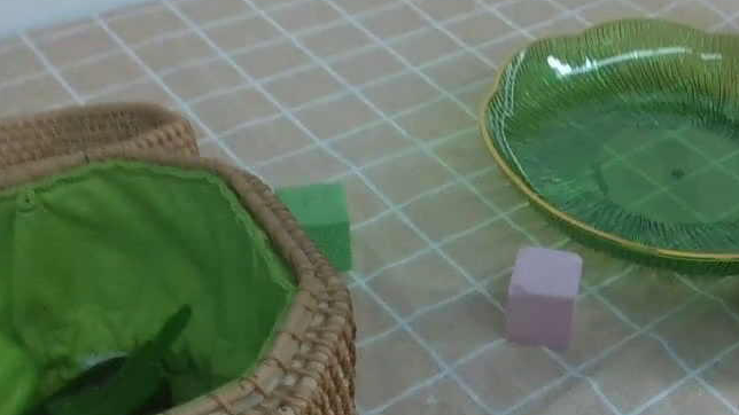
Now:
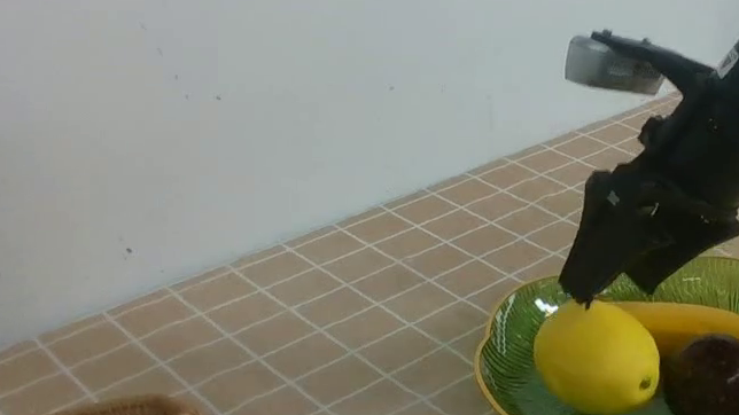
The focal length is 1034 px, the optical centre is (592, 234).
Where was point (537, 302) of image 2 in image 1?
[550, 60]
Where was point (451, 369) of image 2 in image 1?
[454, 120]
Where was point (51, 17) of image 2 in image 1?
out of view
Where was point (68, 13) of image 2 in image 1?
out of view
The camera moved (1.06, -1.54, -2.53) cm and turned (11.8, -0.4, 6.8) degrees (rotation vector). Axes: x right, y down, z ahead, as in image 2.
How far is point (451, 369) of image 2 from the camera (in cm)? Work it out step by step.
In image 1: (454, 120)
Lens distortion: small
With the camera's turn undone = (454, 120) rotated by (-11.8, 0.4, -6.8) degrees = (461, 350)
Disparity in y = 350 - 369 = -19 px
Pixels from centre = 350 - 234 = 116 px
Depth = (focal length * move down - pixels from centre * move ahead) / disparity = (1034 * (-1.54) - 116 * (-2.53)) / (-19) = (-1592.36 - (-293.48)) / (-19) = -1298.88 / (-19) = 68.4 cm
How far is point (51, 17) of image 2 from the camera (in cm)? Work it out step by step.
In image 1: out of view, so can't triangulate
Depth by eye: about 64.3 cm
